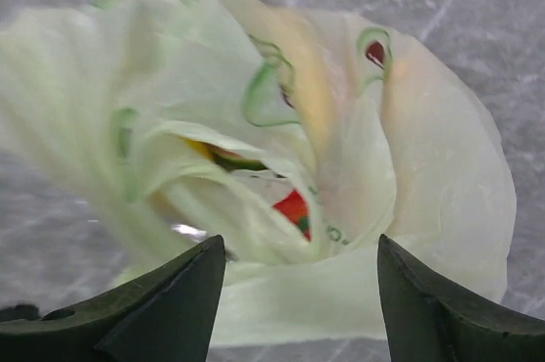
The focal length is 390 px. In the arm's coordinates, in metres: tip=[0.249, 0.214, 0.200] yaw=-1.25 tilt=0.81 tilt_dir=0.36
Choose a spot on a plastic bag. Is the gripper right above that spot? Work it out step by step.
Plastic bag: pixel (299, 135)
Spot straight below the gripper: (310, 225)
Offset right in the image ≈ -0.007 m
Offset up in the image ≈ 0.051 m
Image right, in the arm's axes = (cos(yaw), sin(yaw)) = (cos(-1.25), sin(-1.25)) = (0.315, -0.949)
Image up, in the arm's axes = (-sin(yaw), cos(yaw)) = (0.949, 0.315)
Move = offset right × image right + offset up × image up = -0.007 × (0.315, -0.949) + 0.051 × (0.949, 0.315) = (0.046, 0.023) m
Goal = tip + move = (0.249, 0.214) + (0.046, 0.023) = (0.295, 0.237) m
Distance to move = √(0.046² + 0.023²) = 0.051 m
Lined up (within 0.02 m)? 0.051 ≥ 0.02, so no
